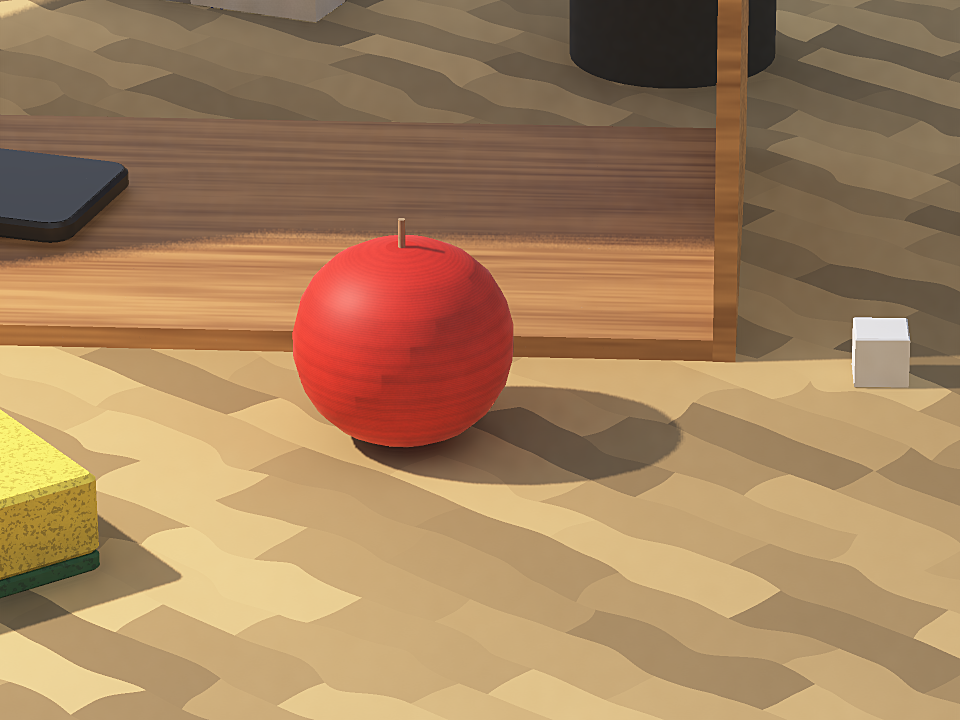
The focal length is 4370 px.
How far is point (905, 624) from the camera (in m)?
1.387
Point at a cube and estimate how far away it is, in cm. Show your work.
Position in the image: (880, 353)
Edge pixels: (881, 318), (881, 387)
Size in pixels = 387 − 318 = 69 px
True size ≈ 2.5 cm
Depth = focal length × true size ÷ size in pixels = 4370 × 2.5 ÷ 69 = 158.3 cm
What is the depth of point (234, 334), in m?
1.584
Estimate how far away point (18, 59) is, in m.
1.868
